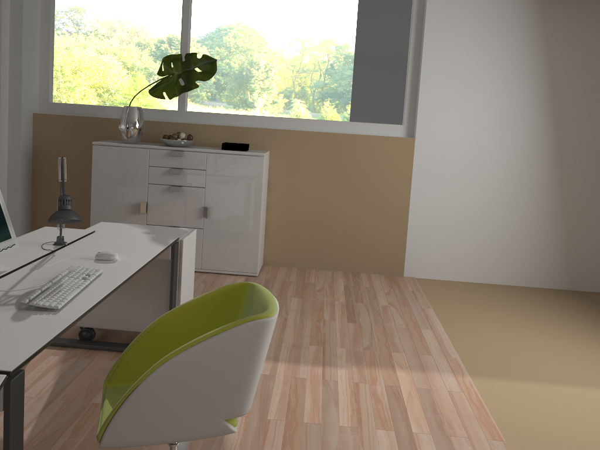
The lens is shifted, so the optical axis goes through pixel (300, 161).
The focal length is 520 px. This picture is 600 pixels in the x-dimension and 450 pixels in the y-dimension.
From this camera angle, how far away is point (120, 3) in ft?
16.0

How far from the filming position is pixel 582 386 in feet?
9.72

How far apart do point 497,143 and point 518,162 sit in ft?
0.84

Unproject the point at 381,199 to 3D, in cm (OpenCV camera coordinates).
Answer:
(76, 36, 481)

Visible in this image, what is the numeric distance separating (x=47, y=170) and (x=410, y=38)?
3656mm

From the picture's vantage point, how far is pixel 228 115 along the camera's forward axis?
4903mm

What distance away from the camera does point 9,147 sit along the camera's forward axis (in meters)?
4.76

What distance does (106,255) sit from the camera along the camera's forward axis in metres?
2.44

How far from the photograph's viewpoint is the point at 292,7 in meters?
4.81

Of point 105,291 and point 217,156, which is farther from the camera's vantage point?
point 217,156

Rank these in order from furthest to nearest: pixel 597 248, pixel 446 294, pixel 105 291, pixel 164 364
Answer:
pixel 597 248, pixel 446 294, pixel 105 291, pixel 164 364

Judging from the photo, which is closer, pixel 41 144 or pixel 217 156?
pixel 217 156

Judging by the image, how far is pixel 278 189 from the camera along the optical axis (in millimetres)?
4848

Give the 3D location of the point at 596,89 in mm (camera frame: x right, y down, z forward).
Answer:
(2656, -638, 4615)

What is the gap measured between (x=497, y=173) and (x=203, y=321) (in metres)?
3.60

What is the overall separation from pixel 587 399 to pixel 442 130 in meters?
2.49

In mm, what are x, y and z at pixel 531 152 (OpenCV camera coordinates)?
(2107, -83, 4689)

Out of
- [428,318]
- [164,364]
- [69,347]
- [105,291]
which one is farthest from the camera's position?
[428,318]

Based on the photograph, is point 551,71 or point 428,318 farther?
point 551,71

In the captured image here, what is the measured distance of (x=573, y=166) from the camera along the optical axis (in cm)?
468

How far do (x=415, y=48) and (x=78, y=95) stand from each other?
10.6 feet

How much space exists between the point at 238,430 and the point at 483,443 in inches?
44.1

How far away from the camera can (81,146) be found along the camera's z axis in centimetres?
491
